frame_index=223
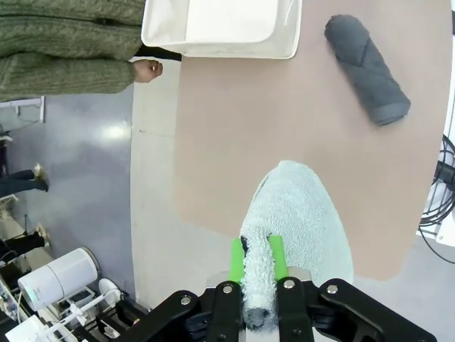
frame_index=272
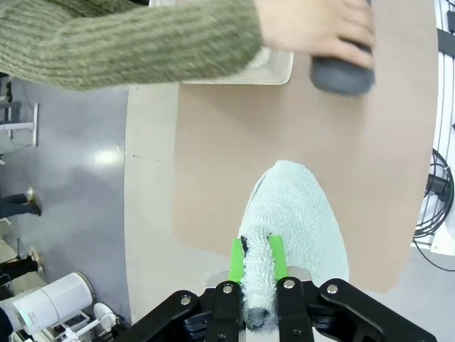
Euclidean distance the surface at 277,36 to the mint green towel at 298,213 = 0.7 feet
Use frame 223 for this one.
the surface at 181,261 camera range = 6.4 feet
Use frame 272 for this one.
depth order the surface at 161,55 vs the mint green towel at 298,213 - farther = the surface at 161,55
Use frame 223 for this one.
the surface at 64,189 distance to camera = 8.6 feet
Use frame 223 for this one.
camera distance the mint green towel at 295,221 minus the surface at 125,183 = -6.3 feet
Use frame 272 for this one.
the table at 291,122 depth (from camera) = 1.8 feet
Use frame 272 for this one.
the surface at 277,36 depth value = 0.9 feet
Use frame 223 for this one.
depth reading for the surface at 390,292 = 4.3 feet
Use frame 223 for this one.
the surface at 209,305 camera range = 0.3 feet
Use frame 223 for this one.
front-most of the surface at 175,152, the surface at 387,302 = the surface at 175,152
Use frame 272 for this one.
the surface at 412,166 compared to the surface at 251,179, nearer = the surface at 412,166
